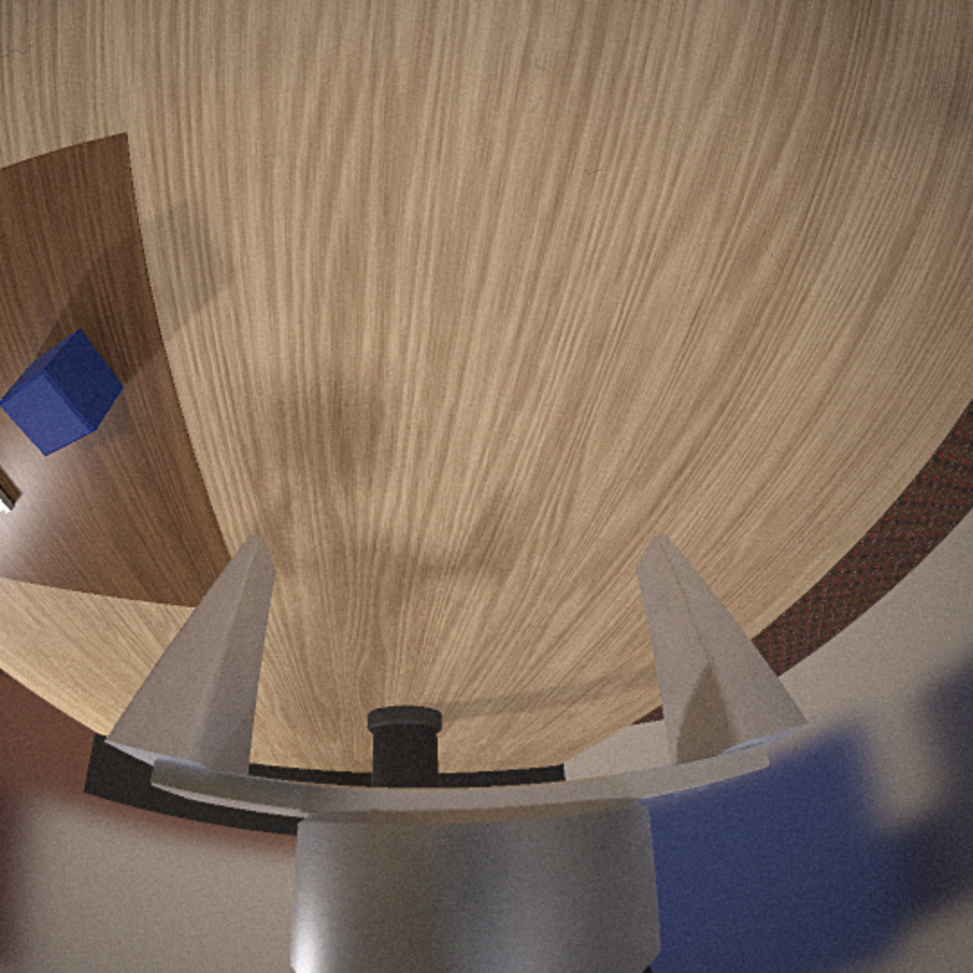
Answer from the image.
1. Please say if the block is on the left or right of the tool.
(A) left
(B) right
(A) left
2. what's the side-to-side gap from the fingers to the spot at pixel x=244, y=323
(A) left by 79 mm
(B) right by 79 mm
(A) left by 79 mm
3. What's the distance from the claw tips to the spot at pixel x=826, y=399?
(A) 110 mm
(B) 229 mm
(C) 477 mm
(B) 229 mm
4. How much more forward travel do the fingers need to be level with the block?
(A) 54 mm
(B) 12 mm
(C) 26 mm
(A) 54 mm
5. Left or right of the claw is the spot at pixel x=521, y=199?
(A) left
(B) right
(B) right
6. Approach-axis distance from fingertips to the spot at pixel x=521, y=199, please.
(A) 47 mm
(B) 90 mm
(B) 90 mm
